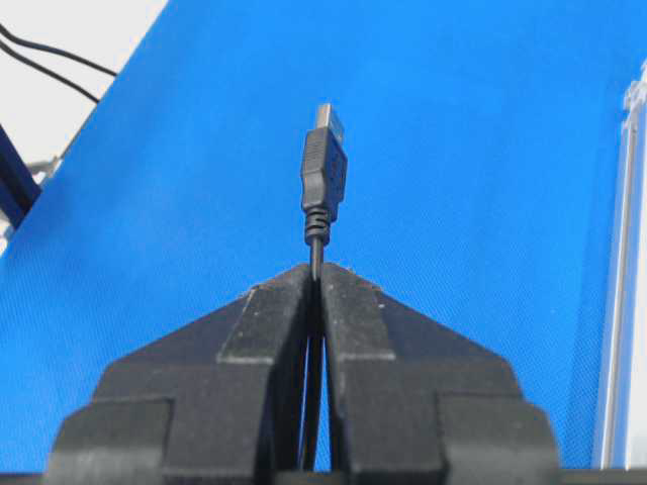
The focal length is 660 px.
From where this photo was taken, how far away is the spot at 422,278? -> 26.9cm or so.
The spot at 583,52 and the spot at 180,288: which is further from the camera? -> The spot at 583,52, I'd say.
How far apart, point to point, are the spot at 226,169 and the spot at 169,417? -> Close to 23.0cm.
Quick one: depth of the spot at 591,350? -> The camera is 25.4cm from the spot at 591,350.
Taking depth into account, what's the distance between the spot at 180,288 and the spot at 583,52? -> That's roughly 22.6cm.
camera to the spot at 169,417 longer than camera to the spot at 580,35? True or false? -> False.
What's the camera's distance to the spot at 226,169? -> 29.3cm, roughly.
Distance, the spot at 591,350 to the spot at 580,35? -> approx 16.6cm
